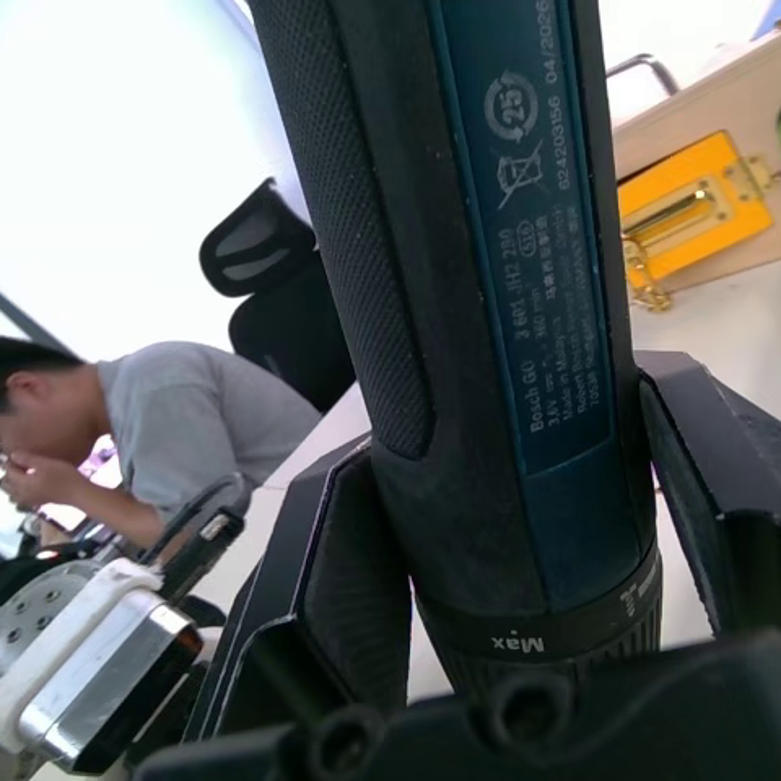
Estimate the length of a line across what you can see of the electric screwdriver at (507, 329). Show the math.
Physical span ≈ 3.1 cm
Edges: (350, 349), (628, 315)
Span in the image = sqrt((628 - 350)^2 + (349 - 315)^2) = 280 px
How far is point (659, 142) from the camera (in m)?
0.368
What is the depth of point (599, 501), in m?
0.075
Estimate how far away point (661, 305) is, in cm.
42.2
